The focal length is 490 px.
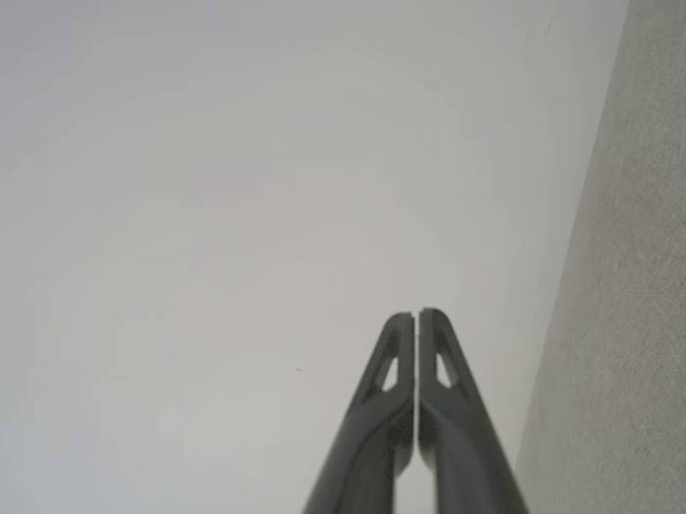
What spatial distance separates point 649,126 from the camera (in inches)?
10.57

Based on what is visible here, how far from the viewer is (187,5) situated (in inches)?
17.12

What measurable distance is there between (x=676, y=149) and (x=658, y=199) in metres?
0.031

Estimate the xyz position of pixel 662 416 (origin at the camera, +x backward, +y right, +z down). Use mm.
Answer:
(-247, 174, 88)

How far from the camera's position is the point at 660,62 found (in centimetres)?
25.9

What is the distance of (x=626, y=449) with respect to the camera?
294mm

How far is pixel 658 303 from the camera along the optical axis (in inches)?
9.91

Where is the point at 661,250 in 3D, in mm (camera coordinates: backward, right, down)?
(-250, 177, -3)

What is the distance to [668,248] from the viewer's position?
0.242 meters

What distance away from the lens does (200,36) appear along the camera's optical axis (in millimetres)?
444

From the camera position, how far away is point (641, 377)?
0.273 m

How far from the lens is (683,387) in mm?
226

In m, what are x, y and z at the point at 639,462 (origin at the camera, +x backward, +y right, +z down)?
(-0.274, 0.177, 0.124)
